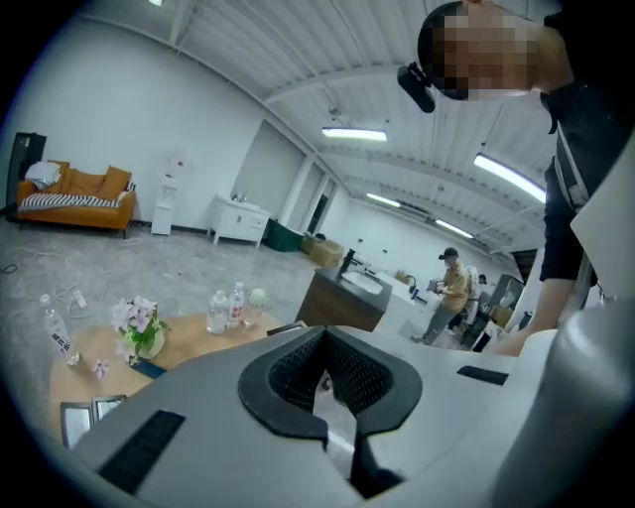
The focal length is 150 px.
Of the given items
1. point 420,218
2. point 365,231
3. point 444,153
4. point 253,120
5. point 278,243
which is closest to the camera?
point 444,153

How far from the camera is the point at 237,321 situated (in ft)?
1.998

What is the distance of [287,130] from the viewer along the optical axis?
283.3cm

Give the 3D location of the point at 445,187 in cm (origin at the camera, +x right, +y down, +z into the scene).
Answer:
(278.2, -148.2, 262.7)

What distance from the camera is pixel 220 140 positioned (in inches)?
76.91

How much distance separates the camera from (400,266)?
16.403 ft

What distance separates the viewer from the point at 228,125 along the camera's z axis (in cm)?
190.6

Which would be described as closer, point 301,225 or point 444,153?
point 444,153

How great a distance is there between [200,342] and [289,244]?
10.983 ft

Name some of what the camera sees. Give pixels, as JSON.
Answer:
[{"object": "orange sofa", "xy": [74, 189]}, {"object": "person", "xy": [451, 289]}]

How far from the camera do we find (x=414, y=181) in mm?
3158

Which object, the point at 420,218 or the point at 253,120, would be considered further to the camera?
the point at 420,218

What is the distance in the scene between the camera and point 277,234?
3440mm

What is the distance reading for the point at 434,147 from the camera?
5.802ft

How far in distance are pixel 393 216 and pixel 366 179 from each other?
1730 mm

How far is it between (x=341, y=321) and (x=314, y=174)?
179.10 inches

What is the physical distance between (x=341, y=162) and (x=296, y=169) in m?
1.326

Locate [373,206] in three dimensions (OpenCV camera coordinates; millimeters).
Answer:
(1913, -1706, 5229)
